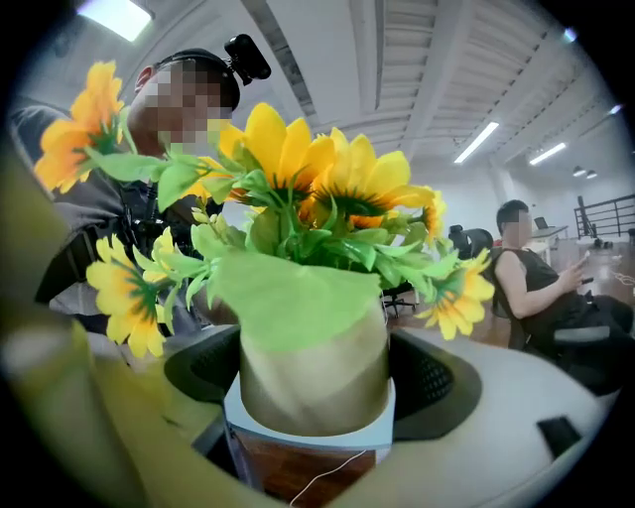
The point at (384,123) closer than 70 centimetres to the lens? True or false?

false

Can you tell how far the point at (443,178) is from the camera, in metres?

2.604

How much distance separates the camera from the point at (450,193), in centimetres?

256.8

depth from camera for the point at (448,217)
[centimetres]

260.6

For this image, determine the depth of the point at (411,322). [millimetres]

1667

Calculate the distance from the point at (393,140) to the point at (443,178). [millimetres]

1581

